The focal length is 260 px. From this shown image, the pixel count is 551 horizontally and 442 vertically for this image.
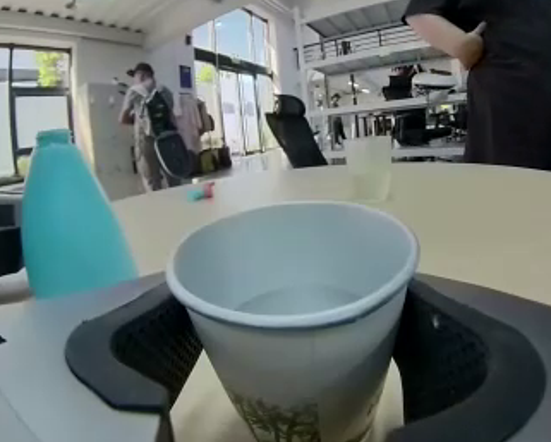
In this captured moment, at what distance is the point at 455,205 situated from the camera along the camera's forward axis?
30.9 centimetres

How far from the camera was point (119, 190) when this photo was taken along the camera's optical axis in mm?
3506

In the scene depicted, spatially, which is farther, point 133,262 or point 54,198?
point 133,262

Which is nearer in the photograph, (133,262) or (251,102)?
(133,262)

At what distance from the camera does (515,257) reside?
0.561 feet

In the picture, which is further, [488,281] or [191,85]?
[191,85]

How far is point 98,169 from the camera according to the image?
10.450 feet

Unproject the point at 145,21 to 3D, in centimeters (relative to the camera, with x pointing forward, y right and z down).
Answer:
(308.3, -218.4, -300.6)

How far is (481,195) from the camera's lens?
0.326 m

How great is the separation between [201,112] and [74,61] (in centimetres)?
240.5

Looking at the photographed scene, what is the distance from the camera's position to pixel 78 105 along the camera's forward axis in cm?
302.6

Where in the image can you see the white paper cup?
(292, 312)

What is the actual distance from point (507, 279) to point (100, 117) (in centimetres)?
411.1

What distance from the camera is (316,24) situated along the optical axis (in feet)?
6.220

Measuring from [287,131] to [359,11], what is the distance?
1327mm

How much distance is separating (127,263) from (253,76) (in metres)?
6.001

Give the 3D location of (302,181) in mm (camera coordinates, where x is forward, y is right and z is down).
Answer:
(613, 66, -93)

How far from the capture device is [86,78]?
309.9 cm
